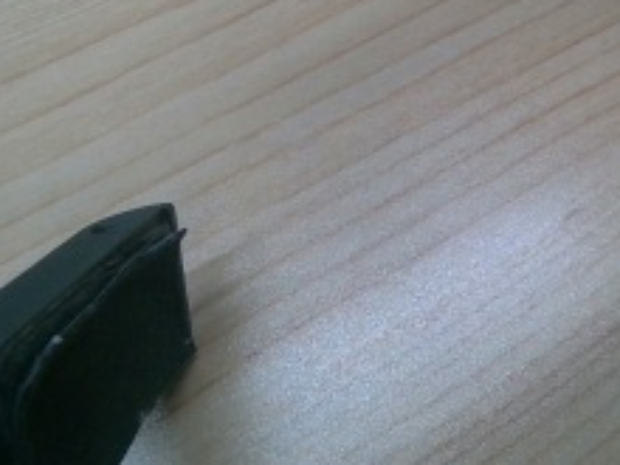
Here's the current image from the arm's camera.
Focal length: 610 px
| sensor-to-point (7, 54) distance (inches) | 5.4 |
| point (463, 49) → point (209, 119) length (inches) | 2.1 |
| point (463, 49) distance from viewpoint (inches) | 4.8 |
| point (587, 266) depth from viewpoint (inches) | 4.0 |
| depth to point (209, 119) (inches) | 4.9 |
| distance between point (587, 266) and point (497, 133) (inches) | 1.2 |
